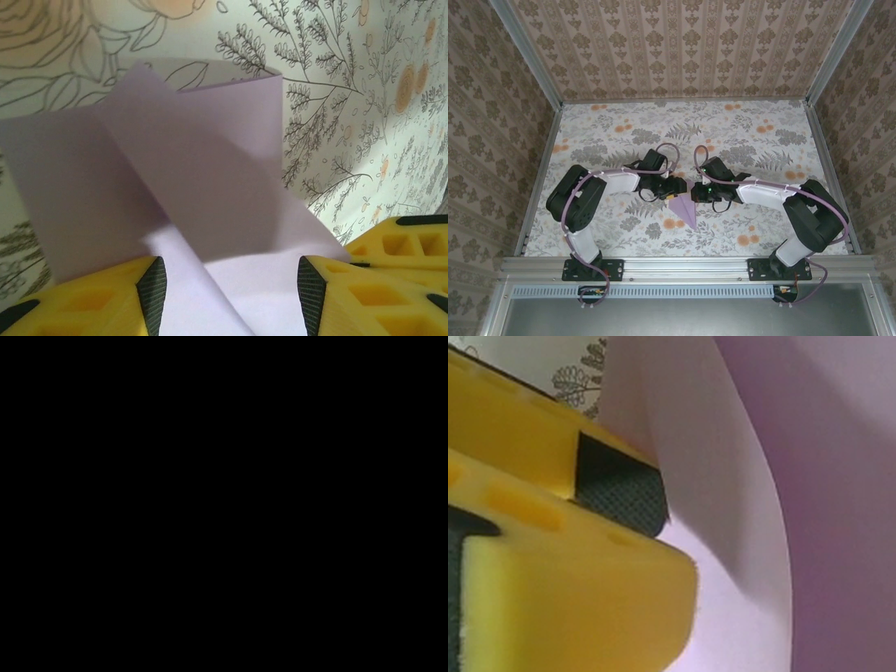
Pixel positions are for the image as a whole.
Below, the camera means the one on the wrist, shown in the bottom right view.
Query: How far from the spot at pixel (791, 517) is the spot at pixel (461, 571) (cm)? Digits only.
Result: 7.2
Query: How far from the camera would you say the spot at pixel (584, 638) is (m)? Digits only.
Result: 0.078
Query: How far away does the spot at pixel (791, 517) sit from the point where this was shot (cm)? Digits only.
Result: 12.3
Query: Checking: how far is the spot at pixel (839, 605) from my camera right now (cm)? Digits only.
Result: 11.9
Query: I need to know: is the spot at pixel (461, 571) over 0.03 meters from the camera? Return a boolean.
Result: True
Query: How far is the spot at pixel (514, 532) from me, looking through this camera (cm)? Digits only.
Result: 7.2
